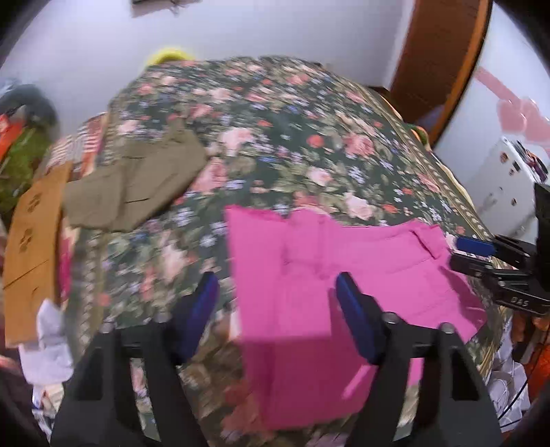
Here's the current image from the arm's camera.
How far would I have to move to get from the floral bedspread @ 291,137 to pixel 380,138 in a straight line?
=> 0.190 m
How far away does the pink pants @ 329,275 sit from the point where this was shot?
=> 0.173 m
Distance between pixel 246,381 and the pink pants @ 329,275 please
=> 0.111 m
